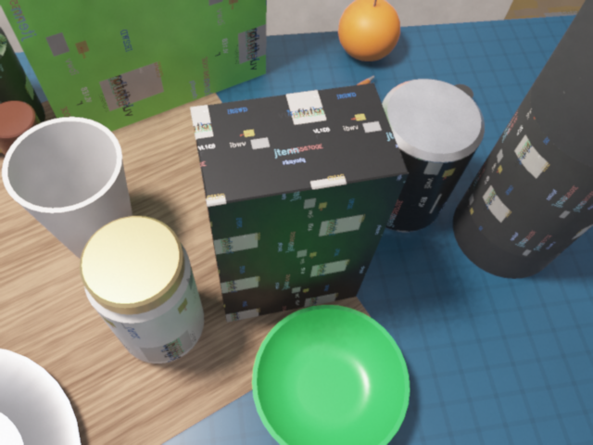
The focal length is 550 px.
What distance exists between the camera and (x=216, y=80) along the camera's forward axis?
1.670 feet

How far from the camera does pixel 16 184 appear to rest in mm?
359

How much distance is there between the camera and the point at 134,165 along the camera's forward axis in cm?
47.9

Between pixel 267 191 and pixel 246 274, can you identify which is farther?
pixel 246 274

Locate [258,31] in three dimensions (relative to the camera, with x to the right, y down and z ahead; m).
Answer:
(-0.033, -0.168, 0.487)

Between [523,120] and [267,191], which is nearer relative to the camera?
[267,191]

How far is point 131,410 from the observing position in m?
0.383

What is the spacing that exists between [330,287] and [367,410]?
0.089 metres

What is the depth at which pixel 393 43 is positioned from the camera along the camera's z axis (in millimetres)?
526

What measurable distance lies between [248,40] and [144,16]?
105 mm

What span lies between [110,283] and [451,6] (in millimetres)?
887

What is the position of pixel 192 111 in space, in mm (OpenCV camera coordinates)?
(-55, -58, 289)

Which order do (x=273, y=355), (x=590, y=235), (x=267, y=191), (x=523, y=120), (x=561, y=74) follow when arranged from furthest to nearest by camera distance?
(x=590, y=235)
(x=273, y=355)
(x=523, y=120)
(x=561, y=74)
(x=267, y=191)

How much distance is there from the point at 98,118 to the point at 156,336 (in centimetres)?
22.3

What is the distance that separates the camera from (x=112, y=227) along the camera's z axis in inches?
12.56

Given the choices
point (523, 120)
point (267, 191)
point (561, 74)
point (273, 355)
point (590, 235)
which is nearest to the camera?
point (267, 191)

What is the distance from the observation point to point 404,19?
995 millimetres

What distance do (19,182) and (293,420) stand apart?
24.4 cm

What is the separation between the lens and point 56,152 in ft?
1.280

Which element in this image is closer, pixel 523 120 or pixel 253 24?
pixel 523 120

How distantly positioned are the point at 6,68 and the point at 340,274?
0.296 meters

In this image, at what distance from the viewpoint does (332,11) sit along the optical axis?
952 mm

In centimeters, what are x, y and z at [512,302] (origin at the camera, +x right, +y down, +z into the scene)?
(17.3, 6.4, 43.9)
